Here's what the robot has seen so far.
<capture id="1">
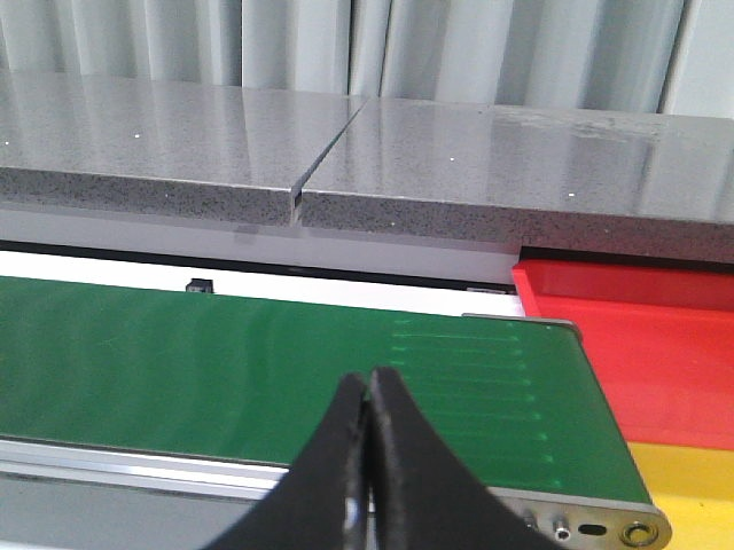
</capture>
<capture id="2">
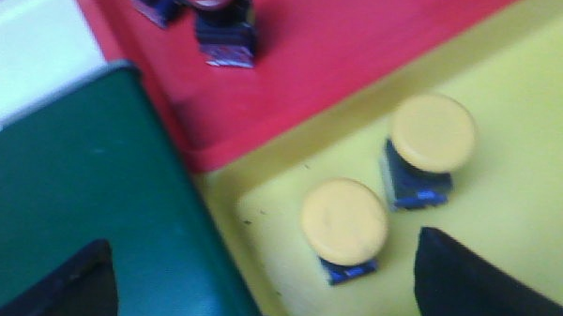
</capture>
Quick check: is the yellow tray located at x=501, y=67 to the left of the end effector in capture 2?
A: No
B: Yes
A
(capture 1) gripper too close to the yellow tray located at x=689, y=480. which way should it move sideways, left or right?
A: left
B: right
A
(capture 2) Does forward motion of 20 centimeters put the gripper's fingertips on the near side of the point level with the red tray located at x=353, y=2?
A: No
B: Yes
B
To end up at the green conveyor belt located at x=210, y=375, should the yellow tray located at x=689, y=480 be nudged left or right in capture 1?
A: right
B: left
B
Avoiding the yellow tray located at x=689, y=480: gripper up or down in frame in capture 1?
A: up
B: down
A
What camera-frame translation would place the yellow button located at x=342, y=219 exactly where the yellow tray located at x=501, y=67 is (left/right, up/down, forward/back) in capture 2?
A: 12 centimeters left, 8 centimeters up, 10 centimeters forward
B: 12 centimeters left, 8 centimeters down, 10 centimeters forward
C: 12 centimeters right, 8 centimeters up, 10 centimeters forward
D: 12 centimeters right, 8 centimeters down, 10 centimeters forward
C
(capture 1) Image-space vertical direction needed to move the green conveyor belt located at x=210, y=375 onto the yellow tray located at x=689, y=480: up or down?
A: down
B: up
A
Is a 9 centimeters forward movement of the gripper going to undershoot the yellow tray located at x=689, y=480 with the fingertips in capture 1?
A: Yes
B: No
A
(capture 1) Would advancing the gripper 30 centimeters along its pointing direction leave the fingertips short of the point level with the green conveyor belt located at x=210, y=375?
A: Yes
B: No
B
